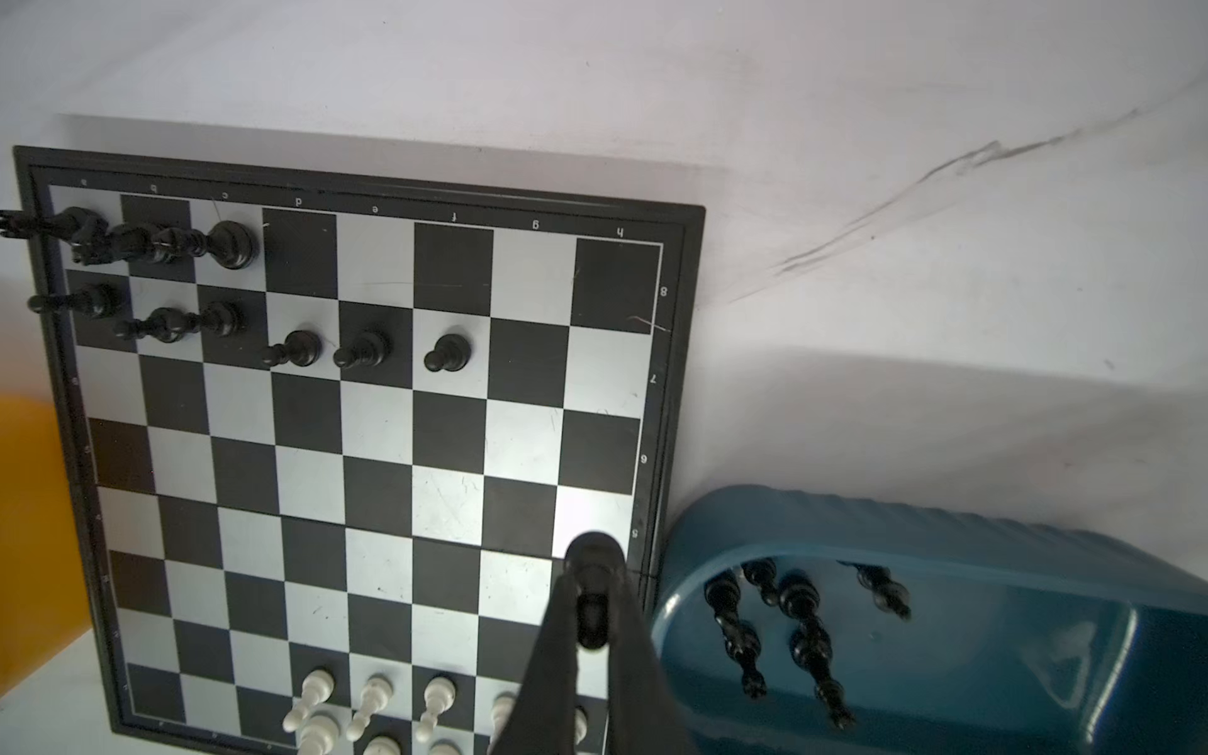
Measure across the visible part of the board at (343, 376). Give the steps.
Real size ≈ 24.3 cm
Endpoints: (319, 667), (360, 177)
Size in pixels = √((360 - 319)² + (667 - 177)²) = 492 px
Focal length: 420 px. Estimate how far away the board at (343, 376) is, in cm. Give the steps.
Distance = focal length × real size / size in pixels = 420 × 24.3 / 492 = 20.7 cm
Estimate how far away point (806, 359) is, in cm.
19.7
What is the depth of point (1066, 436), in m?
0.19
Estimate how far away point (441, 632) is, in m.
0.22
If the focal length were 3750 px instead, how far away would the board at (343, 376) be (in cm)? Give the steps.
Distance = focal length × real size / size in pixels = 3750 × 24.3 / 492 = 185.2 cm
